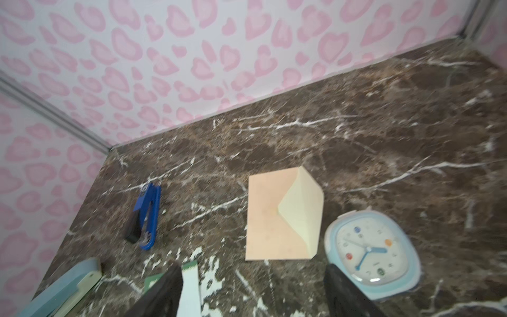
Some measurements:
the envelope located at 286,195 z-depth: 35 centimetres
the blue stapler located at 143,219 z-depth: 41 centimetres
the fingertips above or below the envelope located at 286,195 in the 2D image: below
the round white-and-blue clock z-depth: 24 centimetres
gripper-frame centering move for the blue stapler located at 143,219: left: 25 centimetres, down: 21 centimetres
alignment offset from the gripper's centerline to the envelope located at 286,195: right: 7 centimetres, down: 13 centimetres
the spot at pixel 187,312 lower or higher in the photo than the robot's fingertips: lower
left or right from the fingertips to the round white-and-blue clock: right
